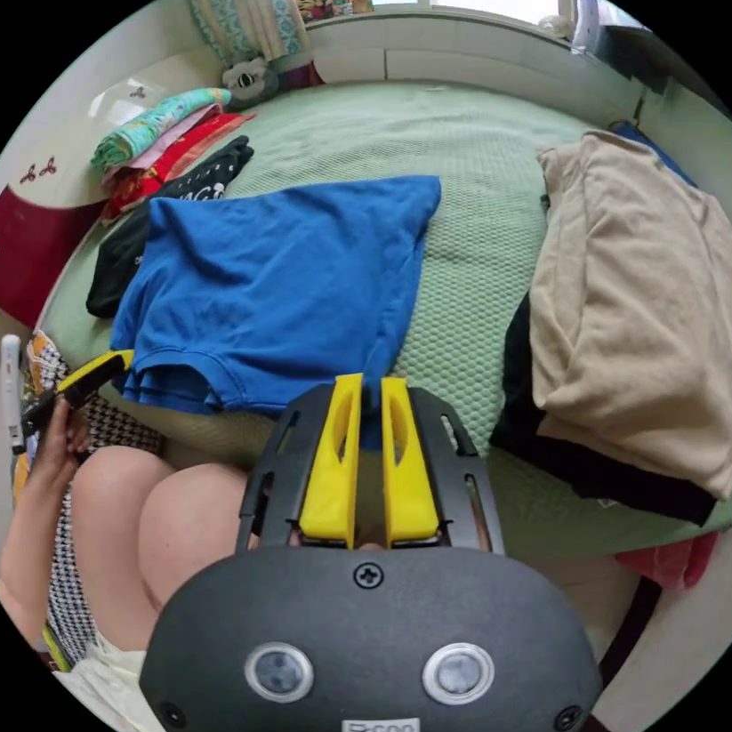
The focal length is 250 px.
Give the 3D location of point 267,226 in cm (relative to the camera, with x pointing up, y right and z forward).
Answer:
(18.5, -13.0, 28.9)

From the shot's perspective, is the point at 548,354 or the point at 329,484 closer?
the point at 329,484

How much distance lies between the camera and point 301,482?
0.223ft

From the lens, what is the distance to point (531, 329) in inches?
5.49

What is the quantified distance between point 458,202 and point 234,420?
0.36 m

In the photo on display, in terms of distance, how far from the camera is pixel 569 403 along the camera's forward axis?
10.1 cm

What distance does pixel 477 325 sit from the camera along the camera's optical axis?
0.21 metres

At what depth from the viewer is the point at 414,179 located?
281mm

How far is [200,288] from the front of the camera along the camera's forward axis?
0.27 metres

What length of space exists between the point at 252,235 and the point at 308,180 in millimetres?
157

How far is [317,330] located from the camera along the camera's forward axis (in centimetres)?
21.9

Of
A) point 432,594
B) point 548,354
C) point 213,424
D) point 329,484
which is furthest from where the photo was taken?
point 213,424

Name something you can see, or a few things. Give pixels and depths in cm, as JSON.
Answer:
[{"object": "bed", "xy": [483, 187], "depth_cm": 28.0}]

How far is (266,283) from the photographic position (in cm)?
24.9

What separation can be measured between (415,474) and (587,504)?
0.21 metres

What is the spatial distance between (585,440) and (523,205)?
0.31 metres

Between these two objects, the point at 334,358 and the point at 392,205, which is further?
the point at 392,205

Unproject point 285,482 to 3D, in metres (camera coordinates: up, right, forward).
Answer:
(-0.035, -0.025, 0.068)
